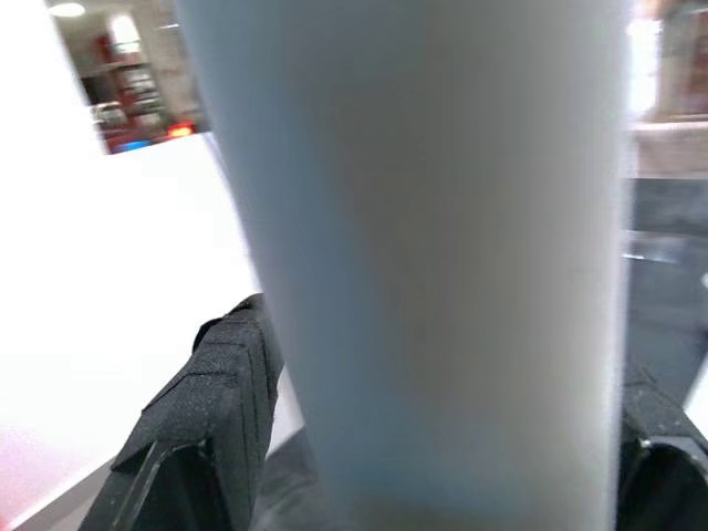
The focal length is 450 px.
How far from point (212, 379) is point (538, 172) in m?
0.05

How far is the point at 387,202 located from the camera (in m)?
0.04

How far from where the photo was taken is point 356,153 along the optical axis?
0.04 meters

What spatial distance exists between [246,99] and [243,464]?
5.4 centimetres

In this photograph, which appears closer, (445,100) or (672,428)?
(445,100)

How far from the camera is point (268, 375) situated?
0.08 metres

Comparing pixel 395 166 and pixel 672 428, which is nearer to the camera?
pixel 395 166

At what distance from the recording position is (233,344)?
7.3 centimetres

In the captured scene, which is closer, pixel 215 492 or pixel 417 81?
pixel 417 81

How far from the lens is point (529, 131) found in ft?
0.13

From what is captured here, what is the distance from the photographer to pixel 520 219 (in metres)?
0.04

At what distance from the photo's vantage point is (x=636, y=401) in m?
0.06

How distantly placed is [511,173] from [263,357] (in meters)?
0.06

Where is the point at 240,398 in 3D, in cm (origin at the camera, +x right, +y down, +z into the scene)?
(-1.7, 2.1, 6.7)

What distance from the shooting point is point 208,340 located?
0.07m

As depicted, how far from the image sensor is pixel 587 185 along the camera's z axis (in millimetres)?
42

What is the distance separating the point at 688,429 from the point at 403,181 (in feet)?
0.19

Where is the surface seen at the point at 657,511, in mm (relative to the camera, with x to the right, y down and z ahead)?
(42, 35, 61)

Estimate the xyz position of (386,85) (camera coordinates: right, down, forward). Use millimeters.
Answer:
(3, -15, 37)
